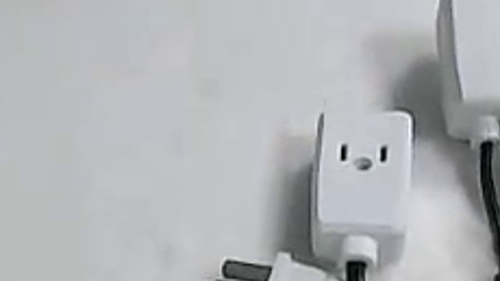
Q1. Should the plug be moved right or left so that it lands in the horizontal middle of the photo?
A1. left

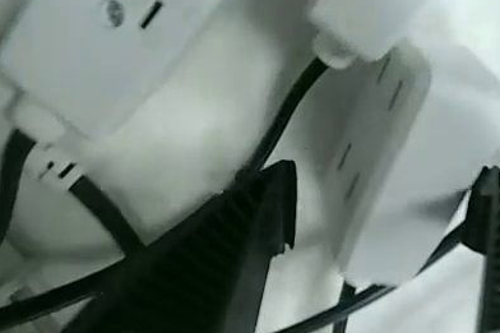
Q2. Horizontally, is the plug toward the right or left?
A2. left

